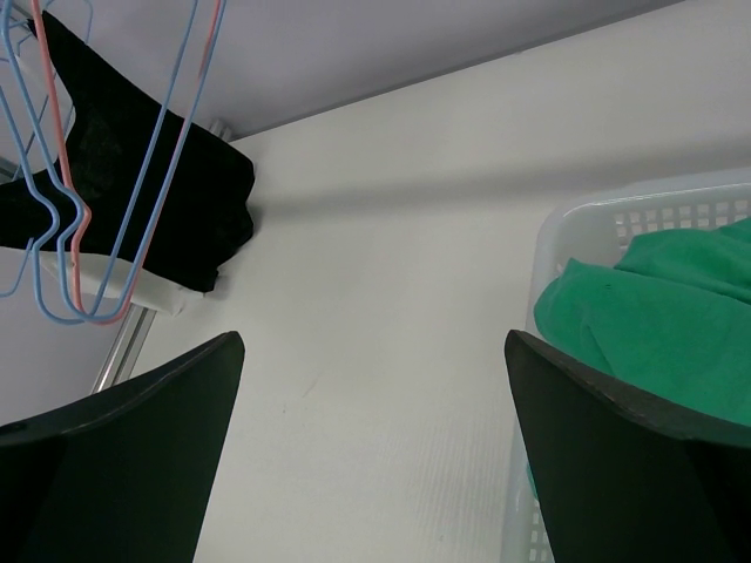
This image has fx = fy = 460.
Input: Looking at the image, does the green cloth at (x=661, y=321) sit to the right of the end effector?
Output: yes
Input: Tell me the along-axis distance from the gripper's tips to the green cloth at (x=661, y=321).
Output: 4.6 cm
Input: gripper has to go right for the basket at (x=593, y=229)?
Output: yes
Input: Along the approach axis only, how far from the fingertips to the basket at (x=593, y=229)?
Output: 17.5 cm
